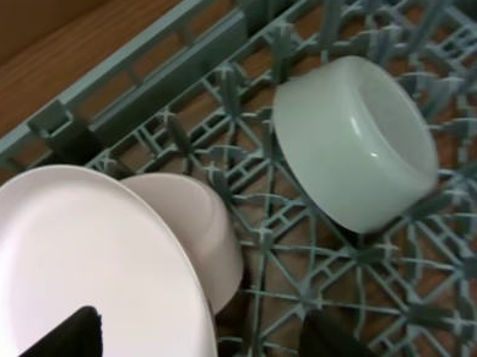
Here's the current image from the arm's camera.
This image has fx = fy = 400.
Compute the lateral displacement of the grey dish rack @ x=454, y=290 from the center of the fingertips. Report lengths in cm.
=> 18.6cm to the right
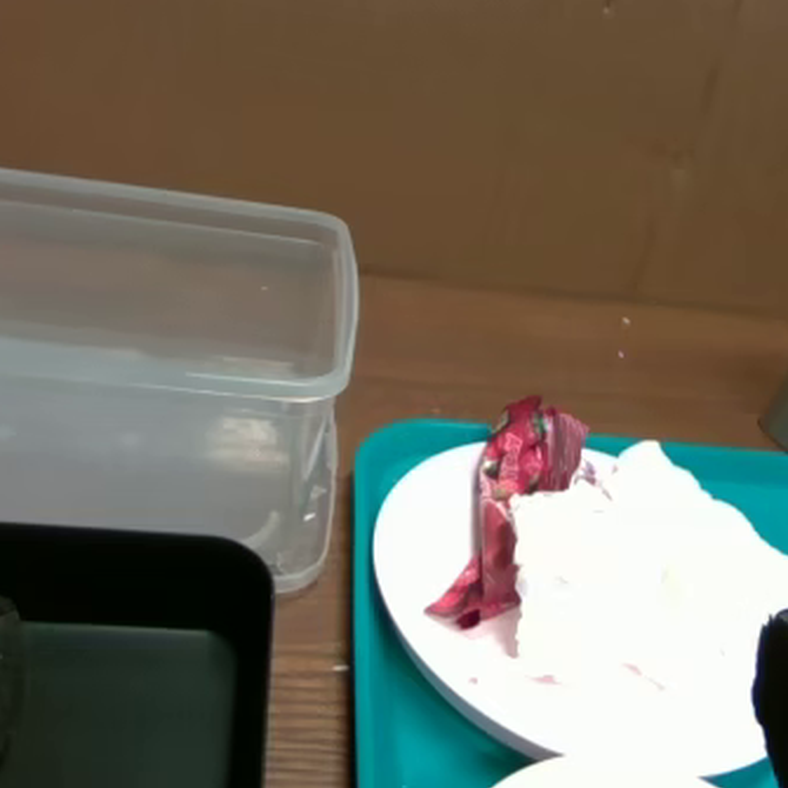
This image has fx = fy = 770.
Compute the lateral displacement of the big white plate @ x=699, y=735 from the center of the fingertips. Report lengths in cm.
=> 11.3cm to the right
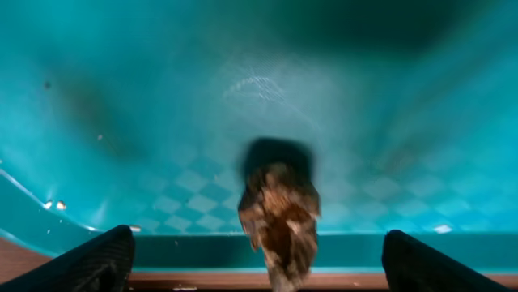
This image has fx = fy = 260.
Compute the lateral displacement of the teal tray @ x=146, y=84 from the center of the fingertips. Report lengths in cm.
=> 3.4cm to the left
